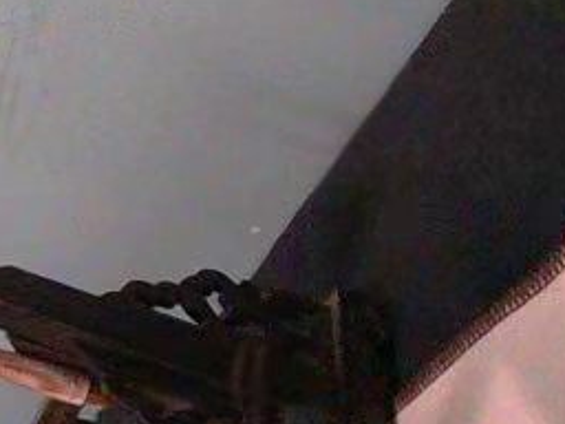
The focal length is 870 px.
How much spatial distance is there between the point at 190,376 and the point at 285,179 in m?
0.191

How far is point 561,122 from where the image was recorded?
10.42 inches

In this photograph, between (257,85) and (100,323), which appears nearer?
(100,323)

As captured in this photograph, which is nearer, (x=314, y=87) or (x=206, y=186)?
(x=314, y=87)

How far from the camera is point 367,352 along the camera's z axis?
0.996 feet

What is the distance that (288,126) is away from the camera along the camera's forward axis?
1.356 ft

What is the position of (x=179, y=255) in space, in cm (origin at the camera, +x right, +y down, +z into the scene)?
(-5.7, 2.3, 48.0)

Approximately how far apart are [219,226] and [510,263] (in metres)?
0.221

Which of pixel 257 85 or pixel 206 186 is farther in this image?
pixel 206 186

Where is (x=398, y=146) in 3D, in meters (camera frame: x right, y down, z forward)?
(0.046, -0.027, 0.361)

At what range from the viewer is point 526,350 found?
0.240m

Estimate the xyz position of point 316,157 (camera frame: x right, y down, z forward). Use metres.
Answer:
(0.016, -0.027, 0.427)

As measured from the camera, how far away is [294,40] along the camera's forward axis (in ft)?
1.243

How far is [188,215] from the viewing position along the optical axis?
45.7 cm

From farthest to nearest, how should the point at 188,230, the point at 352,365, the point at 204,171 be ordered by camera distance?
the point at 188,230 > the point at 204,171 > the point at 352,365

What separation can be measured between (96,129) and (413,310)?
18.7 centimetres

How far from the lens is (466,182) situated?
0.994ft

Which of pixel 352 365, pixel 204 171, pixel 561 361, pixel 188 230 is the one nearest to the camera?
pixel 561 361

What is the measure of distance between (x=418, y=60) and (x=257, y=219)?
0.434 ft

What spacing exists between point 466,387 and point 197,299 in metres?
0.085

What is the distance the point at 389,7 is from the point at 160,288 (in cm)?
16.4

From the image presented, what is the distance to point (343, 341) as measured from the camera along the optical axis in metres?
0.301

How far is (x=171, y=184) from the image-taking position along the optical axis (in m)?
0.441
